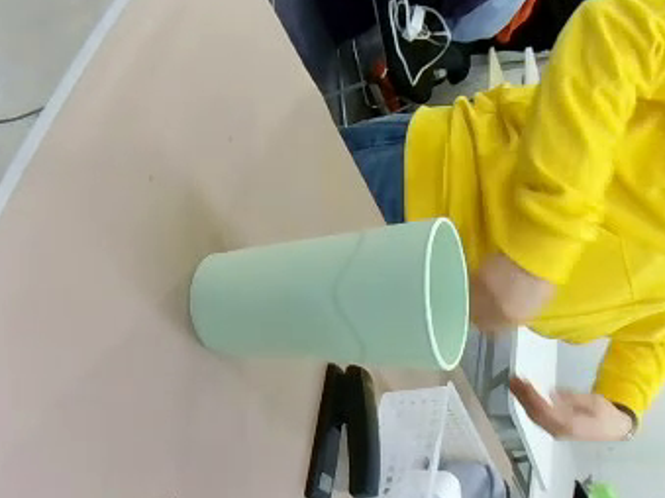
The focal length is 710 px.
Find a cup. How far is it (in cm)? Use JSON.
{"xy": [375, 295], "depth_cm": 37.9}
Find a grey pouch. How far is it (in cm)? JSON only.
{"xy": [485, 491], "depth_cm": 83.2}
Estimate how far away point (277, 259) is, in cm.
41.9
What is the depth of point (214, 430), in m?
0.467
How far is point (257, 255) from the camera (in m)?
0.433
